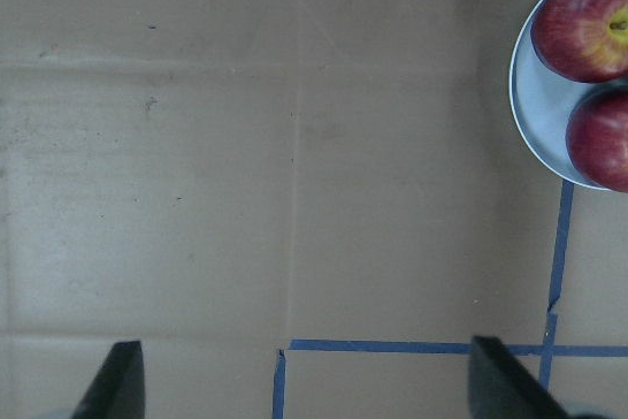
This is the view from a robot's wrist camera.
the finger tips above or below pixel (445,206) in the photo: below
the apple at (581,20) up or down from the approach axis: up
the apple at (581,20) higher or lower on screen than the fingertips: higher
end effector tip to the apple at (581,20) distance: 32 cm
